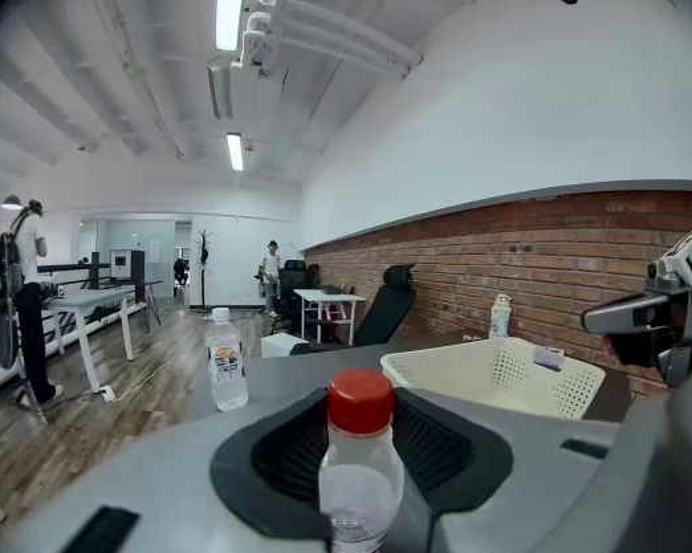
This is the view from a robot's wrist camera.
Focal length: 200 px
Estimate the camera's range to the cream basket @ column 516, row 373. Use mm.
~344 mm
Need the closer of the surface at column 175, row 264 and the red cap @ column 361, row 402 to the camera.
the red cap @ column 361, row 402
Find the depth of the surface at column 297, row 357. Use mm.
~600 mm
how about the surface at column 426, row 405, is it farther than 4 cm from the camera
yes
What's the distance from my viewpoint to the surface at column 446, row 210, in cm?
~108.2 cm
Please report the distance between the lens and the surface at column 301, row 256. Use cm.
~482.4 cm
